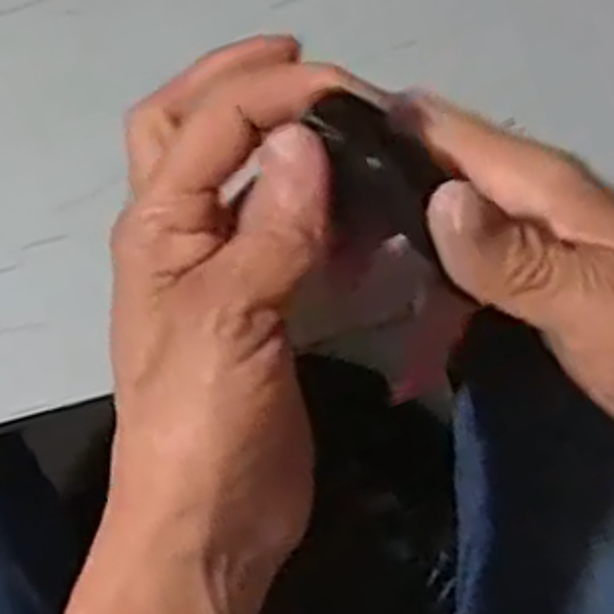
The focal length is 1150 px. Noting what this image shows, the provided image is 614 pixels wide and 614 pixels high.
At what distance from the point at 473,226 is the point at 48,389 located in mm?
172

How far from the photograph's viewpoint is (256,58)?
1.085ft

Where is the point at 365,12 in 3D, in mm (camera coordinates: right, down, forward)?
(21, -107, 420)

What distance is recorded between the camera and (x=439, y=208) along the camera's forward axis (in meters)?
0.261

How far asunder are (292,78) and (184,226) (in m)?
0.046

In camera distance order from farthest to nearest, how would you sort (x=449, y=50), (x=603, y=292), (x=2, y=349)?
(x=449, y=50) → (x=2, y=349) → (x=603, y=292)

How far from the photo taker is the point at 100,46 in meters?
0.412

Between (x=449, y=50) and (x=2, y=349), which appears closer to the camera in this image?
(x=2, y=349)

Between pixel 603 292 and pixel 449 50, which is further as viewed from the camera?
pixel 449 50

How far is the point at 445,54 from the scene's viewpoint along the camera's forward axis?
0.428 meters

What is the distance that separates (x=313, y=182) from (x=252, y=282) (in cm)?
2.8

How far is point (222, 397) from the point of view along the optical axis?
271 millimetres

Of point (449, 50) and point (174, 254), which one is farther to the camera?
point (449, 50)

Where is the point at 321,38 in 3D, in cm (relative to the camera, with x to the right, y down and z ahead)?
(0.5, -9.6, 41.3)

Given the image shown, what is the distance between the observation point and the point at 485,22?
436 mm

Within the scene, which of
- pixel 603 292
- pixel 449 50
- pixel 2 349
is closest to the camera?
pixel 603 292

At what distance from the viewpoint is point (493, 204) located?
0.289m

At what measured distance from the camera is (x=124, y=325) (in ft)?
0.944

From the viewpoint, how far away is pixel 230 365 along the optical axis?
10.69 inches

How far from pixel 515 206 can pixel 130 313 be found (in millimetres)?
100

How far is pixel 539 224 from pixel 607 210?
1.7cm

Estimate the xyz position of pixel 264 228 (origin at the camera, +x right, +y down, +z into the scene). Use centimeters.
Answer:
(-1.0, -1.9, 28.0)

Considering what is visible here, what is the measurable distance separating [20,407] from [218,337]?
12.7cm
